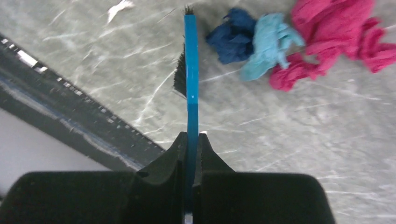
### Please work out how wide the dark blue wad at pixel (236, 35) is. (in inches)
roughly 1.8 inches

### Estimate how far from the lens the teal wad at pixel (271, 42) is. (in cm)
roughly 17.2 centimetres

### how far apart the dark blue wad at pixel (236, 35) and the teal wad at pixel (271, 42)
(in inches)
roughly 1.2 inches

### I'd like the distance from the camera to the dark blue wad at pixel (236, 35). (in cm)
roughly 17.8 centimetres

